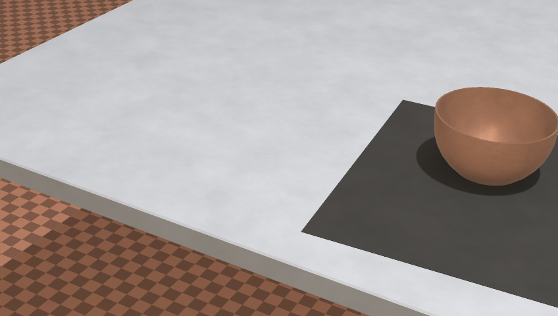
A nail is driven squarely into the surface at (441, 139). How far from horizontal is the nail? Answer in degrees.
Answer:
10°
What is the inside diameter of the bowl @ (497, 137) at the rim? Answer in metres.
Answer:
0.134m
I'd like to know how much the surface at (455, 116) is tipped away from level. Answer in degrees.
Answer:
75°
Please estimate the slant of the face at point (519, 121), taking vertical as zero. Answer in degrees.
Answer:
16°
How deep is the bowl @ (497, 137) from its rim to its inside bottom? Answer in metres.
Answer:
0.063m
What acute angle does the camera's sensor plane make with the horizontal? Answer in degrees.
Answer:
59°
